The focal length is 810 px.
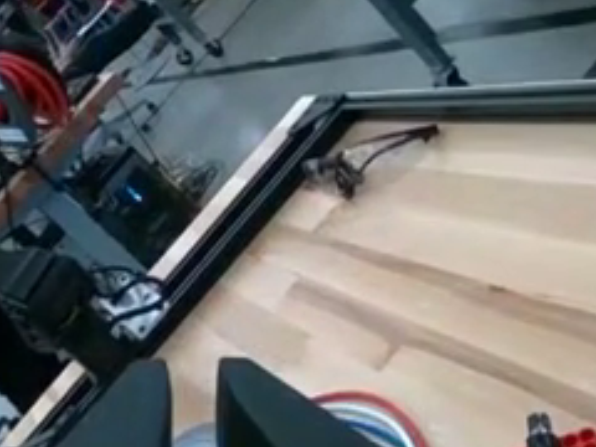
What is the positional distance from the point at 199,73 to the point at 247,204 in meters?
4.063

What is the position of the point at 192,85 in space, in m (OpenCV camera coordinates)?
(-0.629, -0.807, 4.693)

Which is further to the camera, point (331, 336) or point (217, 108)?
point (217, 108)

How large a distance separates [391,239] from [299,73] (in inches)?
116.13

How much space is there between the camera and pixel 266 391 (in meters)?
0.090

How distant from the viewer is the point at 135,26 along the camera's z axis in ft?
15.163

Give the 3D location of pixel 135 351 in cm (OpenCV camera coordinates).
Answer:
(-17.0, 13.4, 82.1)

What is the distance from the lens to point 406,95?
807mm

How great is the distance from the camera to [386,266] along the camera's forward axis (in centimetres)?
65.7

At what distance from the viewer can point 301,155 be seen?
2.882ft

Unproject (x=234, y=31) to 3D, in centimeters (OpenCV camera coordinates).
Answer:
(-39.7, -115.1, 485.9)

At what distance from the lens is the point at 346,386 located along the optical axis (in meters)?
0.581

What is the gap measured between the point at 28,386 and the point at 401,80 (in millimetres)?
1550

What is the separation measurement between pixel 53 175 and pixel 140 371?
7.510ft

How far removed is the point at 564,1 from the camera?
249.0 centimetres

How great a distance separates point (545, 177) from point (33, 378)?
6.571 feet

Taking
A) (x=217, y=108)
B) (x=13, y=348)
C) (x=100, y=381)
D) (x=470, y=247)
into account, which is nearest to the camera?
(x=470, y=247)

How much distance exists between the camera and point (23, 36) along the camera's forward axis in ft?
1.988

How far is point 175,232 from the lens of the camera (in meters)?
2.912

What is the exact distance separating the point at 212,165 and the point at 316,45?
0.710 meters

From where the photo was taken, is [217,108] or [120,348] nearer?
[120,348]

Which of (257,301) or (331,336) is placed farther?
(257,301)

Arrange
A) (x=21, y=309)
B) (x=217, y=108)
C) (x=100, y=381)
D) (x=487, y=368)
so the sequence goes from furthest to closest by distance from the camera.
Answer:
(x=217, y=108) → (x=100, y=381) → (x=21, y=309) → (x=487, y=368)
